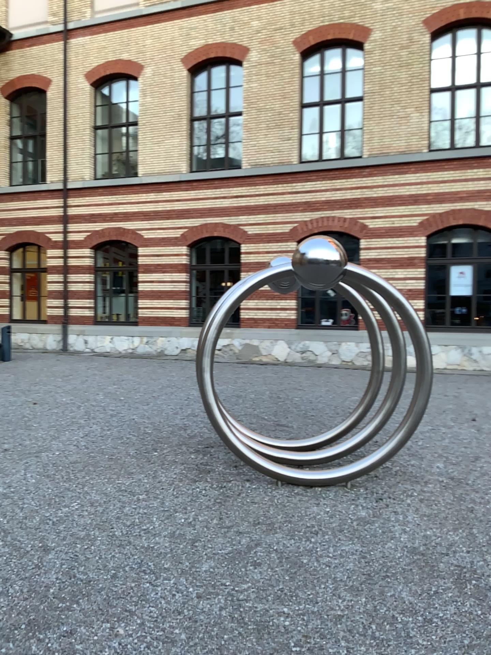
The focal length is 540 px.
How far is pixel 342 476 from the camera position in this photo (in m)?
4.79

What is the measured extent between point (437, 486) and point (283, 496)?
1.34m

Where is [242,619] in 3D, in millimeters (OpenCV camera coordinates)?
(-8, 1501, 2717)

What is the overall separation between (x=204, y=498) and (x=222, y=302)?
66.3 inches

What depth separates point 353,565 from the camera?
328cm

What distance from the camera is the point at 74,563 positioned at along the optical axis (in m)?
3.25

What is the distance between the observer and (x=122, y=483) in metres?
4.61

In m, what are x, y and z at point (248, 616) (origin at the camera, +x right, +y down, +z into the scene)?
(0.02, 1.50, 2.74)

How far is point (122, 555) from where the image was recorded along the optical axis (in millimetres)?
3355

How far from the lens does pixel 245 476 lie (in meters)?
4.89

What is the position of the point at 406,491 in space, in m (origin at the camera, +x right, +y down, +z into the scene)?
(1.35, 1.43, 4.52)

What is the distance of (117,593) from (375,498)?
226 centimetres

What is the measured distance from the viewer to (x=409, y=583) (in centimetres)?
308

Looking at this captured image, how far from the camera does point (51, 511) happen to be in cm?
401

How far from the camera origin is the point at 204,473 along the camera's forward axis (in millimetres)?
4930
